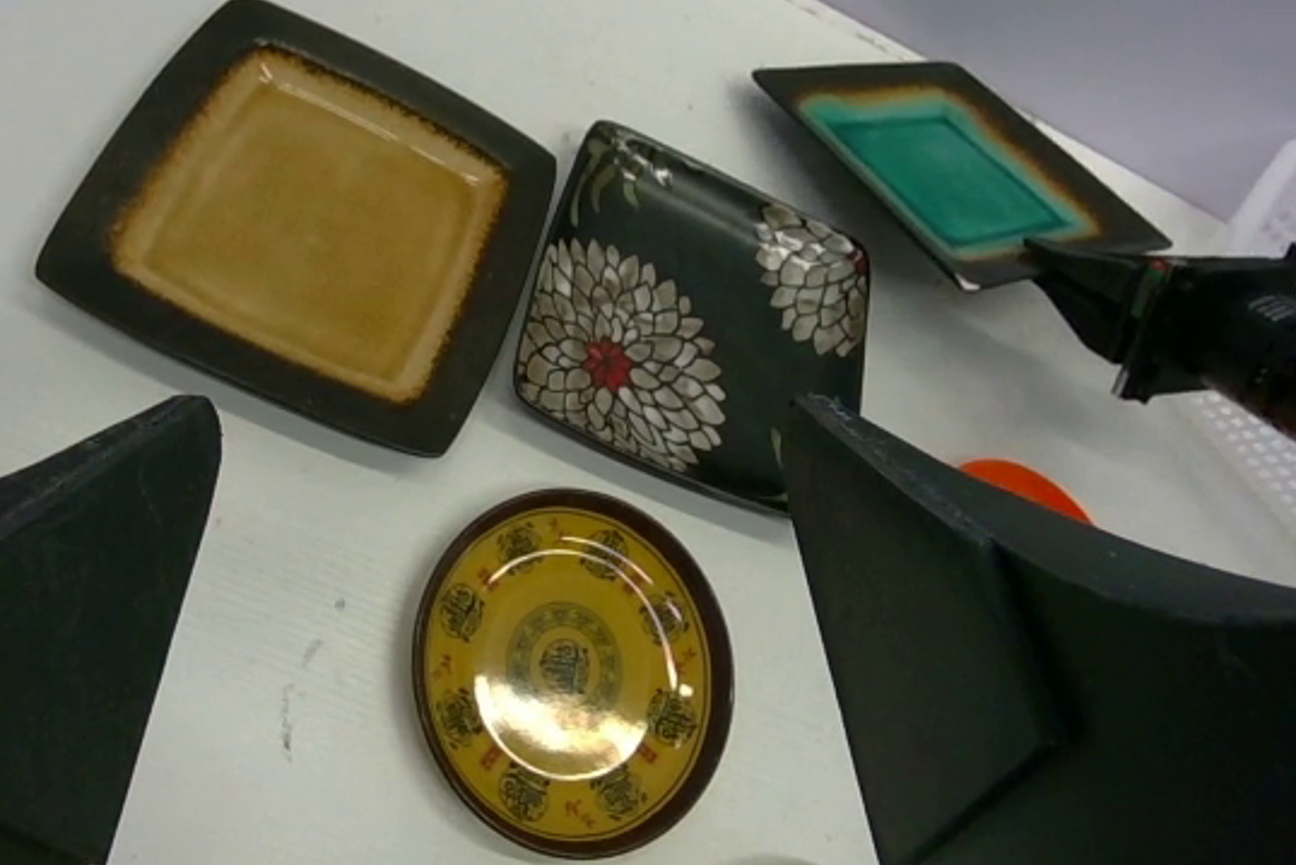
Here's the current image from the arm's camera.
> Is the black floral square plate at (697, 304) less wide than 30 cm? Return a boolean.
true
> quick one: in the image, would the brown-yellow patterned round plate at (572, 649) go down or up to get to the black floral square plate at (697, 304)?
up
